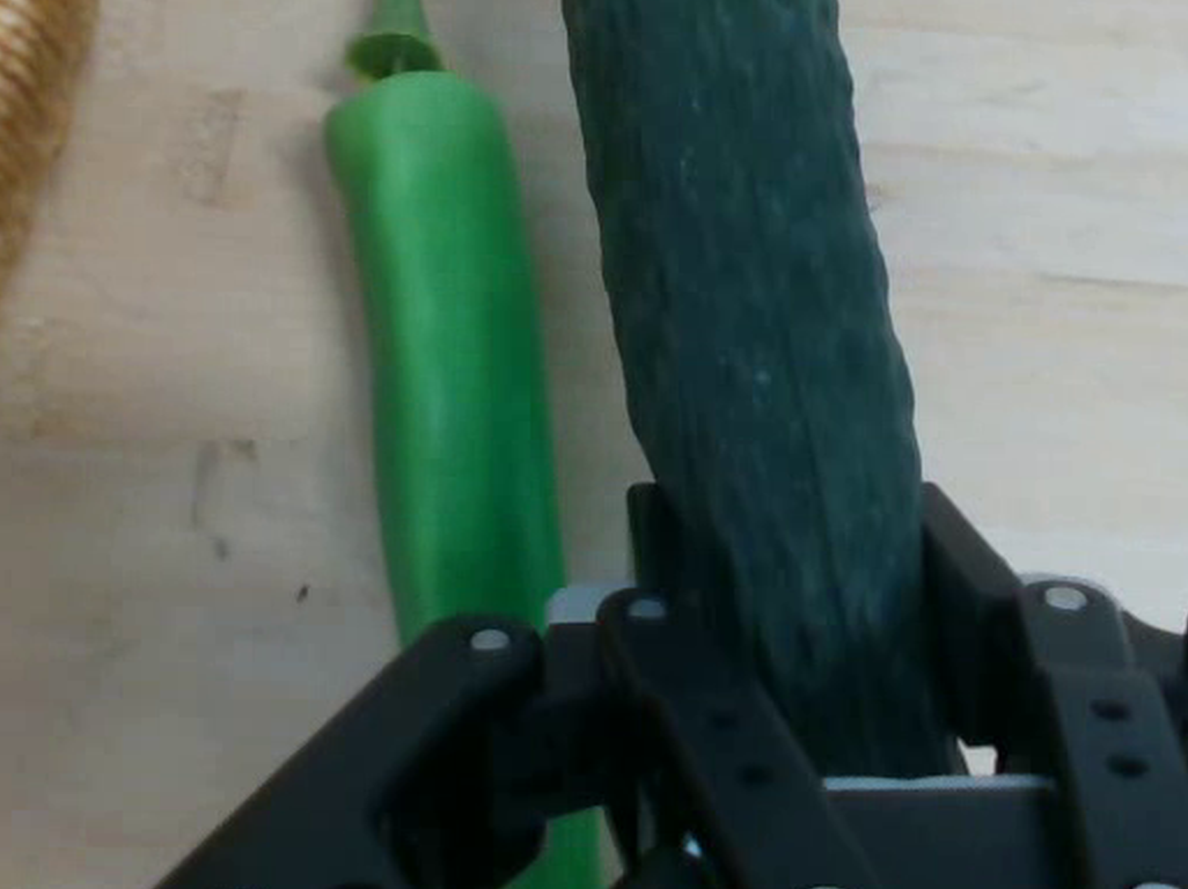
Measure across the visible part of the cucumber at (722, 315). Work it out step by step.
Physical span: about 3.3 cm
Edges: (617, 335), (886, 285)
Span in the image = sqrt((886 - 617)^2 + (335 - 285)^2) = 274 px
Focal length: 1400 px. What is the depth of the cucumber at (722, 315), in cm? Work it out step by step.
Depth = focal length * physical span / span in the image = 1400 * 3.3 / 274 = 16.9 cm
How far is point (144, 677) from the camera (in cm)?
23.3
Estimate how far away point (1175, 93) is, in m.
0.26
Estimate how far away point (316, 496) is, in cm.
24.1
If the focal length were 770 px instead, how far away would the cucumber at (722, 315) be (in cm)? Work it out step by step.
Depth = focal length * physical span / span in the image = 770 * 3.3 / 274 = 9.3 cm
